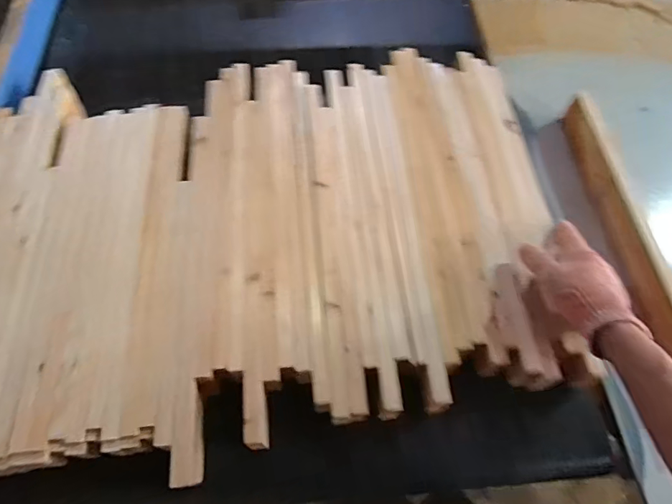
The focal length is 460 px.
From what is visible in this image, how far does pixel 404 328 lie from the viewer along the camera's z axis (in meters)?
0.547

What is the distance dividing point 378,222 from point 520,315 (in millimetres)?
208

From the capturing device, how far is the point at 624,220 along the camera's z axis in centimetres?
62.9

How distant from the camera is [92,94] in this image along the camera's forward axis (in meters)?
0.750

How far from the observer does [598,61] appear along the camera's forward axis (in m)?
0.778

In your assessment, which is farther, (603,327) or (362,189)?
(362,189)

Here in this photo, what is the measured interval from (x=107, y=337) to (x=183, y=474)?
17.6 cm

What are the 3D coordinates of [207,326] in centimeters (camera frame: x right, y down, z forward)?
(-14.9, 8.6, 54.1)

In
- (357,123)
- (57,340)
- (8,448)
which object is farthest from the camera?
(357,123)

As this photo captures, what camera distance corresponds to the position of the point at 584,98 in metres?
0.701

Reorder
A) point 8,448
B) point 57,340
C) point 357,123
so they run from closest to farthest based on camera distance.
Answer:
point 8,448 < point 57,340 < point 357,123

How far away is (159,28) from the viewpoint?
2.751 ft

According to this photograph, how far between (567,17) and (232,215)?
2.383ft

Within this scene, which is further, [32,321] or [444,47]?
[444,47]

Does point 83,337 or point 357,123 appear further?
point 357,123

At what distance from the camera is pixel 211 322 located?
54.4cm

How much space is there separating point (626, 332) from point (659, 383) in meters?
0.055

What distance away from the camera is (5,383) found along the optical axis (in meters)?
0.501

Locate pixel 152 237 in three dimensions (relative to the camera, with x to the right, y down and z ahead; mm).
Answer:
(-234, -19, 592)

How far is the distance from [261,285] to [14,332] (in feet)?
0.927

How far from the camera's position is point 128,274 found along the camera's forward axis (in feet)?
1.862

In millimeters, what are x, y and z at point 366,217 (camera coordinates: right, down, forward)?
(40, -45, 615)

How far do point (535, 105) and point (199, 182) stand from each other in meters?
0.568
